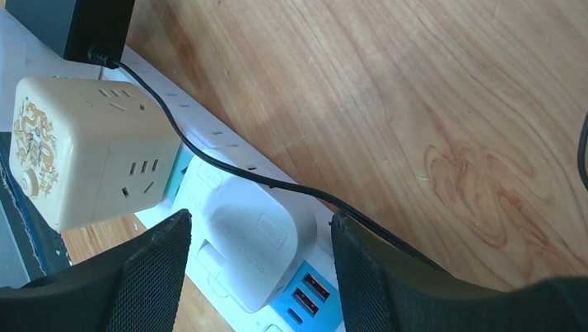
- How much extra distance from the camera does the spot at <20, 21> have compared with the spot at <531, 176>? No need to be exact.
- The camera's distance to the spot at <20, 21> is greater than its distance to the spot at <531, 176> by 5 cm.
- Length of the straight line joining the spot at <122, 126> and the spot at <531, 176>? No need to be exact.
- The actual distance between the spot at <122, 126> and the spot at <531, 176> is close to 16 cm.
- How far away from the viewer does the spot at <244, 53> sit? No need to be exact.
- The spot at <244, 53> appears at a camera distance of 19 cm.
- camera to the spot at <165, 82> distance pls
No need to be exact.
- Measured from the camera, the spot at <165, 82> is 21 cm away.
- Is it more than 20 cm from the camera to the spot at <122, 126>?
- no
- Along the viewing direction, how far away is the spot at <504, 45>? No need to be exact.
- From the lens, the spot at <504, 45> is about 13 cm away.
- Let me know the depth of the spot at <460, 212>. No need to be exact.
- From the viewpoint of this photo, the spot at <460, 212> is 15 cm away.
